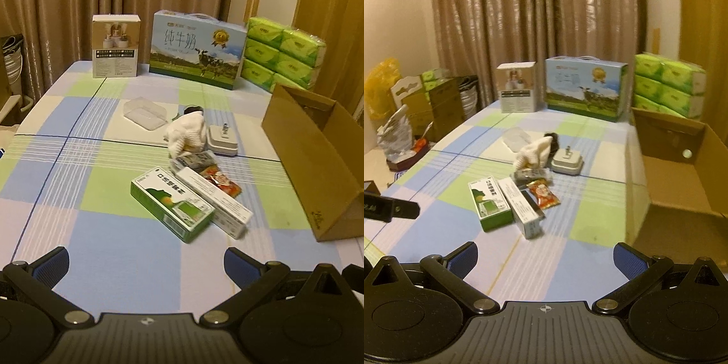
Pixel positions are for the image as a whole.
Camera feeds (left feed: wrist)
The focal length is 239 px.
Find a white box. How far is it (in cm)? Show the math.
Location: (215, 200)
Endpoints: (176, 172), (246, 228)
Size in pixels = sqrt((246 - 176)**2 + (228 - 172)**2) = 90 px
True size ~ 13.2 cm
Distance = focal length * true size / size in pixels = 239 * 13.2 / 90 = 35.1 cm
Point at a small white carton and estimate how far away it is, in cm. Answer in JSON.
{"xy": [116, 46], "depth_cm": 57.9}
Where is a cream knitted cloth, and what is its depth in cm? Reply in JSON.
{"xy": [188, 132], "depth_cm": 41.0}
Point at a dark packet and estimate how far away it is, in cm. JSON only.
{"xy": [192, 161], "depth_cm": 40.4}
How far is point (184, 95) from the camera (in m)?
0.612
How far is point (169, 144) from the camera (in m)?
0.423
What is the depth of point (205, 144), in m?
0.475
